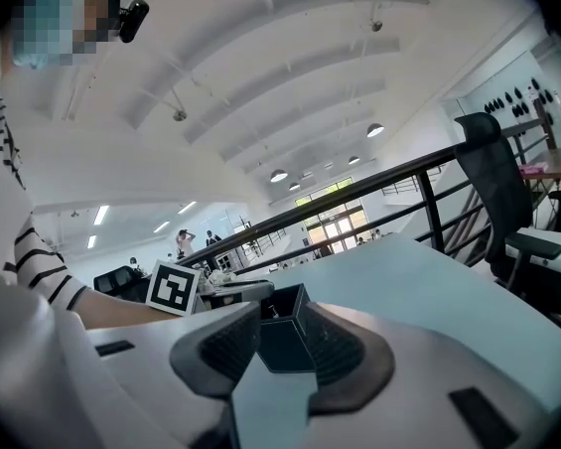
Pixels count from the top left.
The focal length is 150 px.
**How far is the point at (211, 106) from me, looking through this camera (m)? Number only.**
2.605

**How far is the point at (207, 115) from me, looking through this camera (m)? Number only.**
2.772

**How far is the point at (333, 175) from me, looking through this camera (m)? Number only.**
6.362

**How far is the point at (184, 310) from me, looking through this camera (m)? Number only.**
0.166

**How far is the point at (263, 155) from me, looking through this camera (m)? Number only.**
5.223

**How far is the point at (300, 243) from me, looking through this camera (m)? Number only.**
7.537

